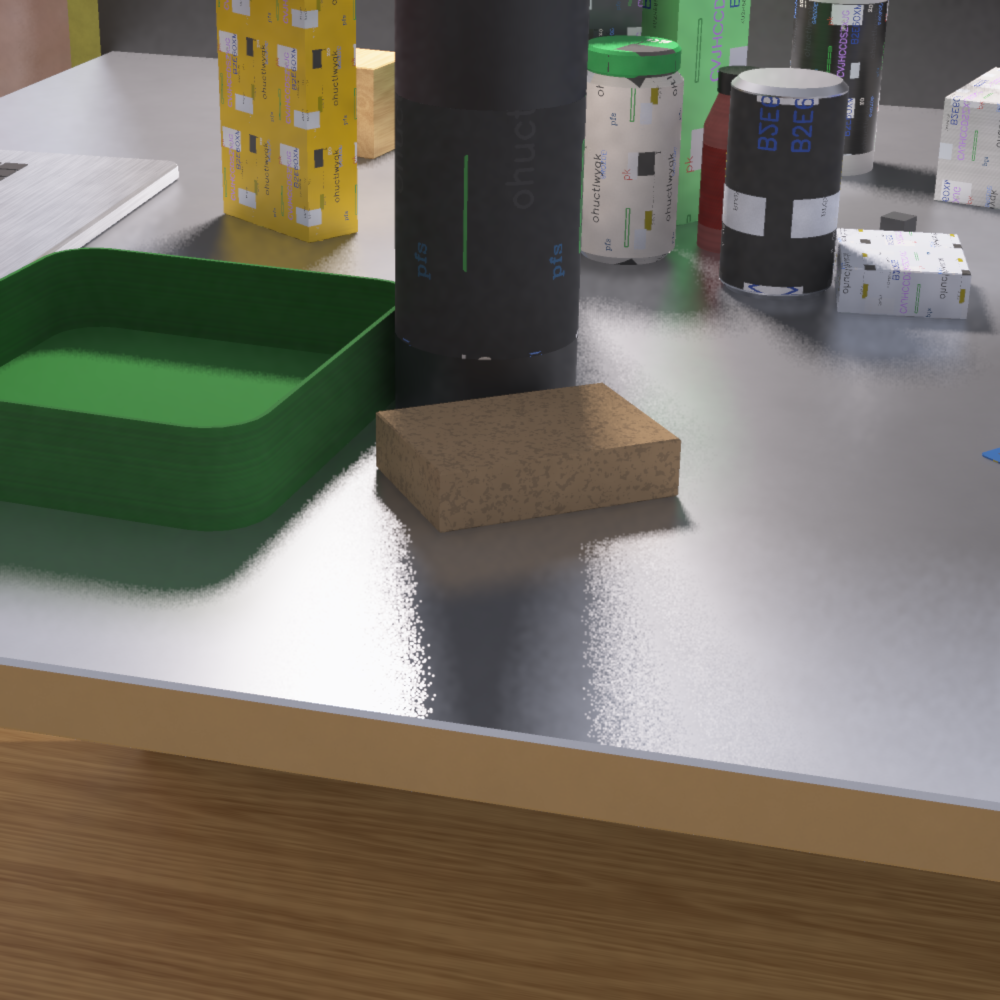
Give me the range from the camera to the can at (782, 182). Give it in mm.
about 1102 mm
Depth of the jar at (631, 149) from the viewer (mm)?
about 1160 mm
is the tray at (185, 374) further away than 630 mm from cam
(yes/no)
yes
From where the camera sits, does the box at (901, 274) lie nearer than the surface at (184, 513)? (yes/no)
no
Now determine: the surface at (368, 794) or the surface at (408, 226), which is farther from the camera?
the surface at (368, 794)
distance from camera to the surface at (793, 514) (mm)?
about 851 mm
